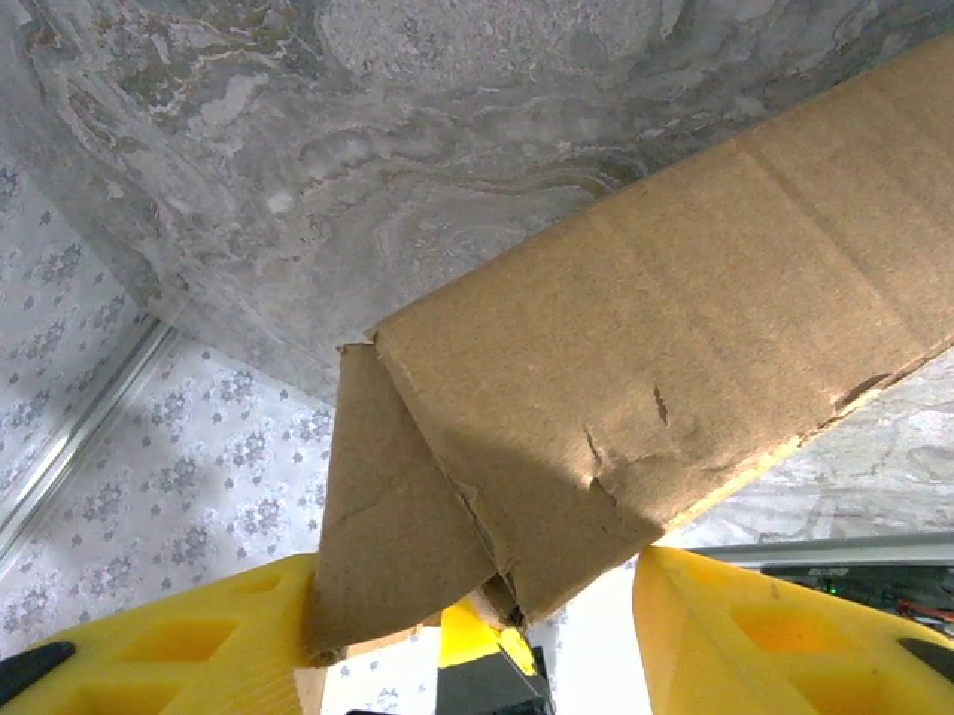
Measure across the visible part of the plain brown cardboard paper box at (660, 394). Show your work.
Actual size ≈ 5.0 cm
Opposite edges: (566, 223), (718, 499)
Apparent size = √((718 - 566)² + (499 - 223)²) = 315 px
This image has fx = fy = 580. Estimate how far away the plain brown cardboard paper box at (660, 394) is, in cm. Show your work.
Depth = focal length × actual size / apparent size = 580 × 5.0 / 315 = 9.2 cm
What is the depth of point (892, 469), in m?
0.316
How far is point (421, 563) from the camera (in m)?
0.081
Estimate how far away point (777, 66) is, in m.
0.158
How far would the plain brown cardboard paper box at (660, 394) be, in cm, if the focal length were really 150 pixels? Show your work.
Depth = focal length × actual size / apparent size = 150 × 5.0 / 315 = 2.4 cm
